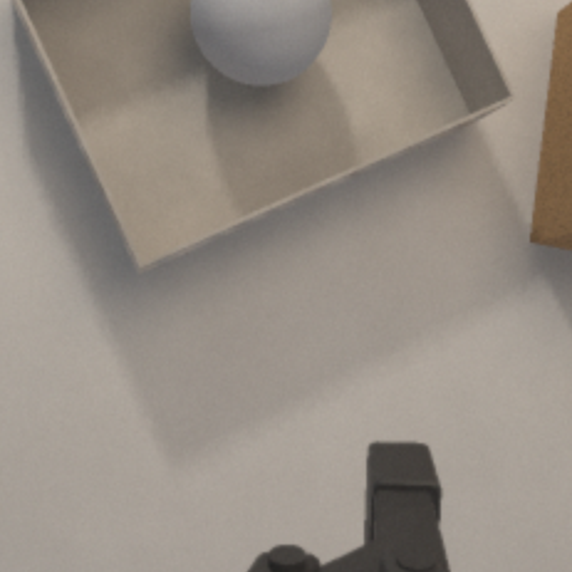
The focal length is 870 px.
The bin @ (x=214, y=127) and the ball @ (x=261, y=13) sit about 81mm from each other.
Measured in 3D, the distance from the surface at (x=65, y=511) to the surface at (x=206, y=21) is 253mm.
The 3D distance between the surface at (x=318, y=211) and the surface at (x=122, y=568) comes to 210mm.
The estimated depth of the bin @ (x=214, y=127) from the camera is 465mm.
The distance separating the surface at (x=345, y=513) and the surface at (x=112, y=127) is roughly 239mm.
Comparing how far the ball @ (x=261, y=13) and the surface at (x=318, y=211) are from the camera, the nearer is the ball @ (x=261, y=13).
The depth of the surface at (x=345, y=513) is 471mm.
